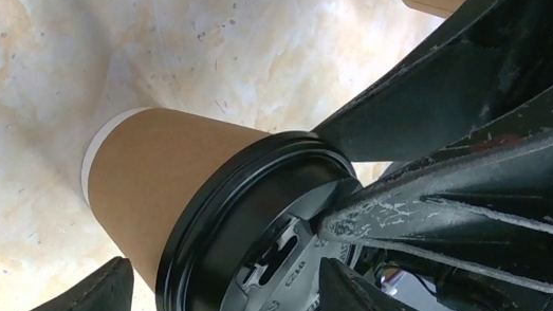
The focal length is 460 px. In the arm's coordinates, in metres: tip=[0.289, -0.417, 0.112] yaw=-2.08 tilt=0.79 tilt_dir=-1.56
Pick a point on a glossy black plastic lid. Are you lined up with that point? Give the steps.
Glossy black plastic lid: at (265, 260)
Spot straight below the gripper: (224, 266)
Offset right in the image: about 0.007 m
Offset up in the image: about 0.005 m
Image right, in the arm's axes = (cos(yaw), sin(yaw)) = (cos(-2.08), sin(-2.08)) = (-0.487, -0.873)
Image up, in the arm's axes = (-sin(yaw), cos(yaw)) = (0.873, -0.487)
Move = offset right * image right + offset up * image up = 0.007 * (-0.487, -0.873) + 0.005 * (0.873, -0.487) = (0.001, -0.009) m
Target = tip + move = (0.289, -0.417) + (0.001, -0.009) = (0.290, -0.426) m
Distance to move = sqrt(0.001^2 + (-0.009)^2) = 0.009 m
Lined up (within 0.02 m)? 0.009 < 0.02, so yes
